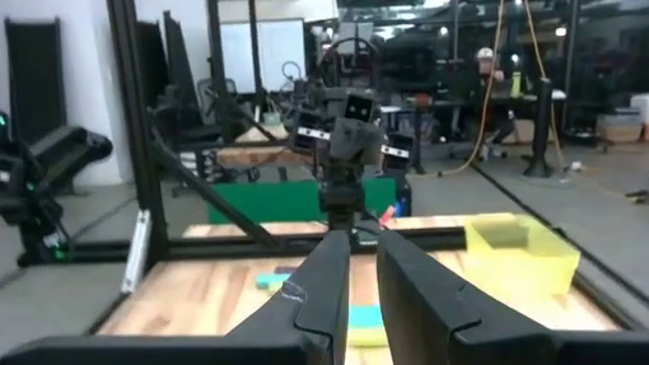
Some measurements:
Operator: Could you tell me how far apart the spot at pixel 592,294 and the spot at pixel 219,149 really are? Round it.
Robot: Somewhere around 1.7 m.
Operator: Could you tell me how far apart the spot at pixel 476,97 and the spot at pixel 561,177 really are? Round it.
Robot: Somewhere around 1.2 m.
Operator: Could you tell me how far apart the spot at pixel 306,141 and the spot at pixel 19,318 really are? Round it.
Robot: Somewhere around 0.5 m.
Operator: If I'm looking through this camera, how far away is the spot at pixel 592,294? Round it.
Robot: Roughly 0.6 m.
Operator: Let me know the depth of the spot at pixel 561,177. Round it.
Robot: It's about 4.2 m away.
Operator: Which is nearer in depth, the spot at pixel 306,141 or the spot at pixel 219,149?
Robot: the spot at pixel 306,141
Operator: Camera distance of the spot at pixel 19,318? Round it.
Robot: The spot at pixel 19,318 sits about 0.7 m away.
